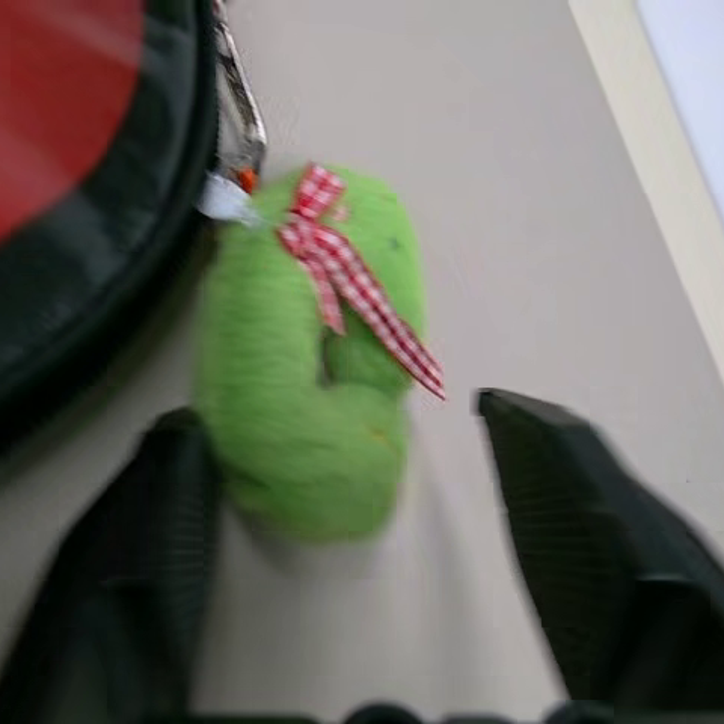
How long would the small green plush charm near (309, 353) be if I held it up to a ruler, in cm? Reply in plain English.
6.7 centimeters end to end.

Guess how far the small green plush charm near (309, 353) is from the lens. Measure in cm. Reply in plain English.
9.3 centimeters from the camera.

